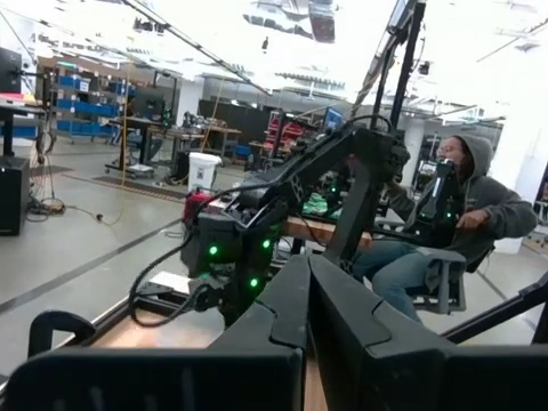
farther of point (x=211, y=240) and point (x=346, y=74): point (x=346, y=74)
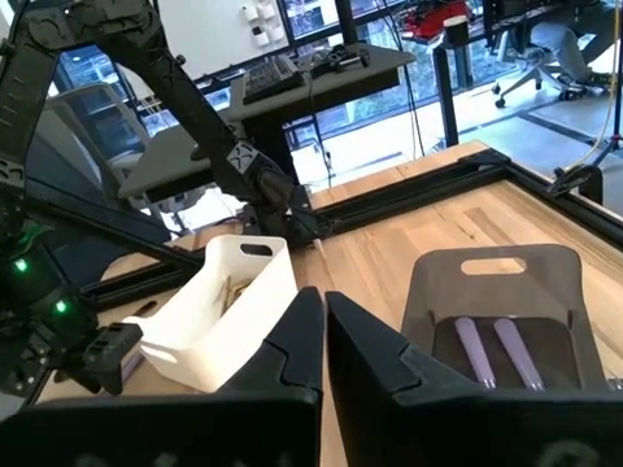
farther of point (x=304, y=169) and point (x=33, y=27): point (x=304, y=169)
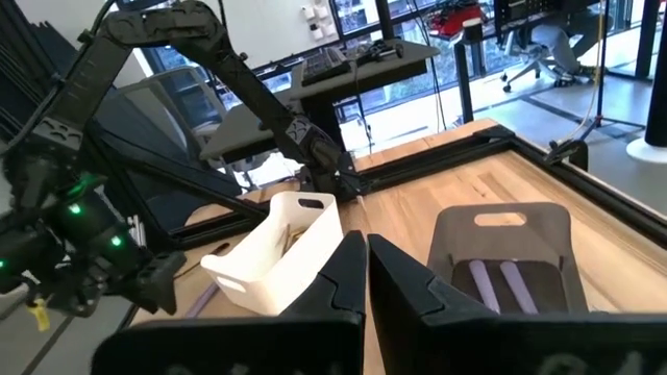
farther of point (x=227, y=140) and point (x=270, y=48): point (x=270, y=48)
